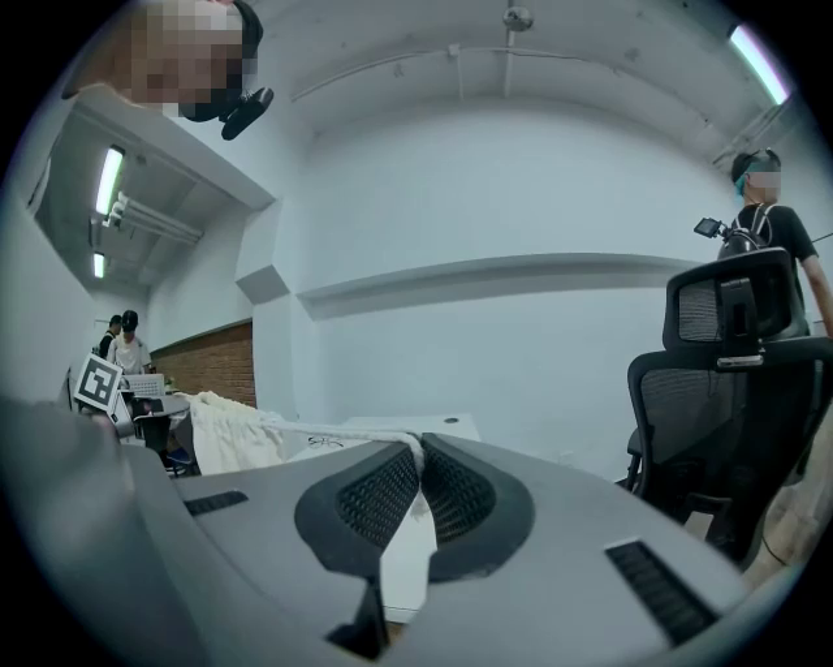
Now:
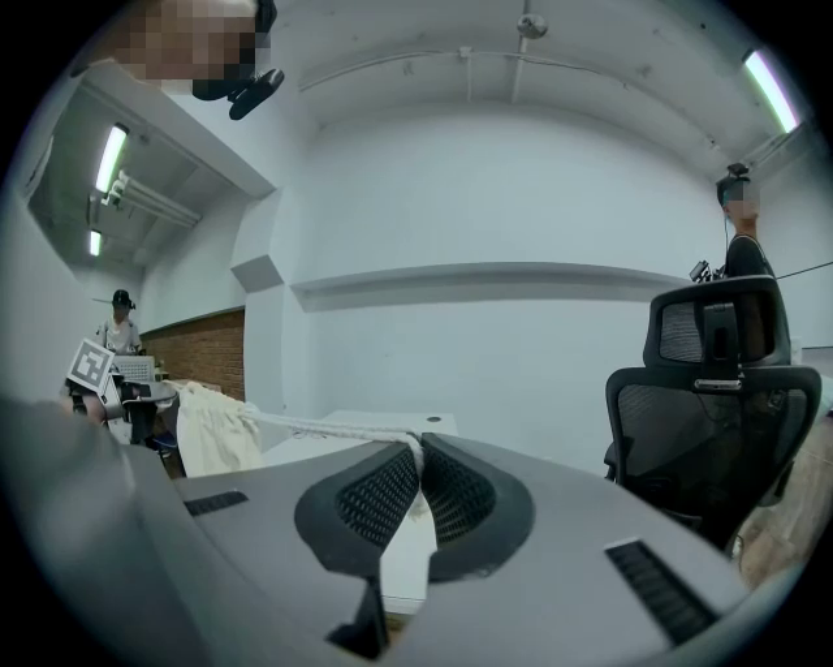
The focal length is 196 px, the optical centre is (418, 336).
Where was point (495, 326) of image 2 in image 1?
[506, 321]
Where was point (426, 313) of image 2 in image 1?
[435, 313]
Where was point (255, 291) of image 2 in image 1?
[262, 302]
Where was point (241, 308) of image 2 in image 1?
[248, 320]
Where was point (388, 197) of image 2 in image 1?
[389, 199]
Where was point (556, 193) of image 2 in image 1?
[557, 183]
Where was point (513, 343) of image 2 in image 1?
[526, 337]
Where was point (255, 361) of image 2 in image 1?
[266, 372]
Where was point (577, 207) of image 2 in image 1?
[579, 196]
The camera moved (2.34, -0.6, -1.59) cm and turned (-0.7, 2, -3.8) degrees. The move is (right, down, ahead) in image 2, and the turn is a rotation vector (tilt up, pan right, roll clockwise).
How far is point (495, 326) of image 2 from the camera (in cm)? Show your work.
Match in image 1: (506, 321)
Lens distortion: small
Corrected for the turn = (506, 321) rotated by (0.7, -2, 3.8) degrees = (499, 324)
Shift in x = 499 − 495 = 4 px, too small to triangulate
Estimated depth ≈ 102.3 cm
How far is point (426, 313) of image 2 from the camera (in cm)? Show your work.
Match in image 1: (435, 313)
Lens distortion: small
Corrected for the turn = (435, 313) rotated by (0.7, -2, 3.8) degrees = (430, 312)
Shift in x = 430 − 426 = 4 px, too small to triangulate
Estimated depth ≈ 108.8 cm
